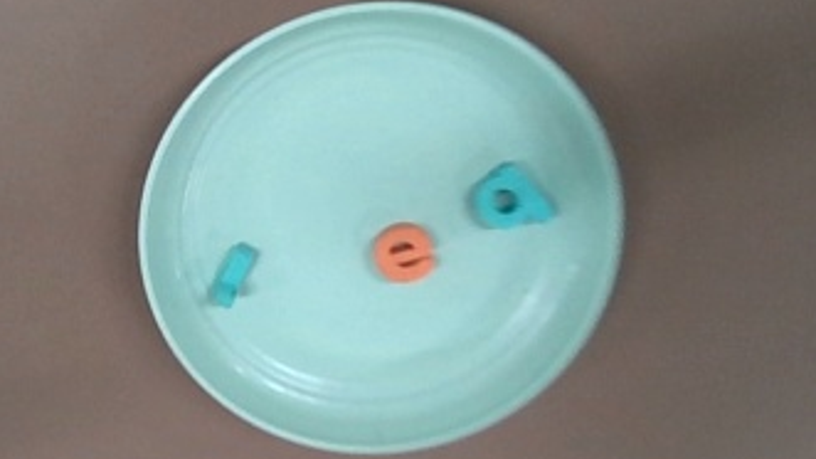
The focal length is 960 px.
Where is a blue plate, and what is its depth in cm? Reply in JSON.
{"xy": [358, 122], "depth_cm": 39.4}
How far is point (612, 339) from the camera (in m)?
0.439
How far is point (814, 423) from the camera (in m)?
0.456
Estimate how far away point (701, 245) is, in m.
0.420
